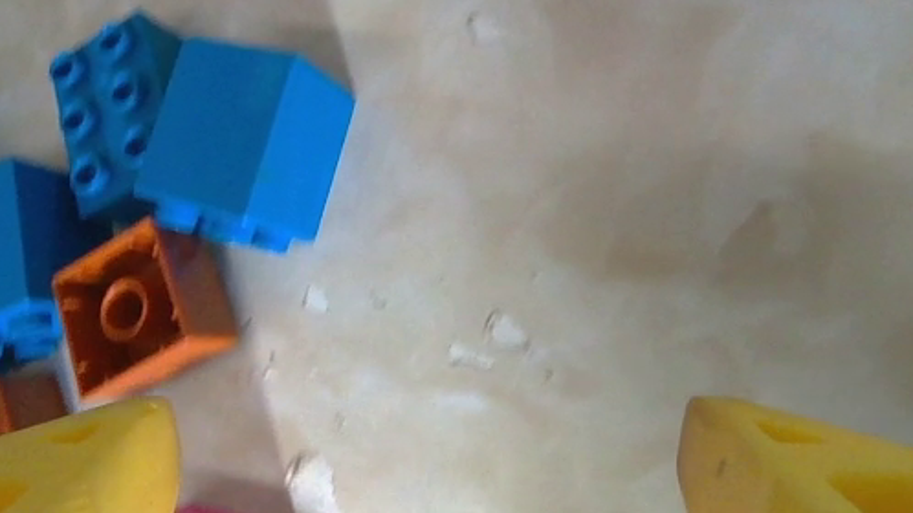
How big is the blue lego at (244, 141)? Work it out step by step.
Actual size ≈ 4.4 cm
Edge pixels: (218, 238), (271, 49)
Size in the image = √((271 − 218)² + (238 − 49)²) = 196 px
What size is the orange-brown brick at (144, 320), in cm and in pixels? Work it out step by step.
Actual size ≈ 3.4 cm
Edge pixels: (107, 243), (170, 374)
Size in the image = √((170 − 107)² + (374 − 243)²) = 145 px
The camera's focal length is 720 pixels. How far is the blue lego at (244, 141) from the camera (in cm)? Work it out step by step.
Depth = focal length × actual size / size in the image = 720 × 4.4 / 196 = 16.2 cm
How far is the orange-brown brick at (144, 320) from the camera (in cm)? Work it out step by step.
Depth = focal length × actual size / size in the image = 720 × 3.4 / 145 = 16.9 cm
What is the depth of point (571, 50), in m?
0.17
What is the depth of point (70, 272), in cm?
17.0
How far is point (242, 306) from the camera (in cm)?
18.1
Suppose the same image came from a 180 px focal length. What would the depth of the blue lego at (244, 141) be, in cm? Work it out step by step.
Depth = focal length × actual size / size in the image = 180 × 4.4 / 196 = 4.0 cm
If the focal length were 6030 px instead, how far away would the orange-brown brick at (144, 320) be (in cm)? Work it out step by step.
Depth = focal length × actual size / size in the image = 6030 × 3.4 / 145 = 141.4 cm
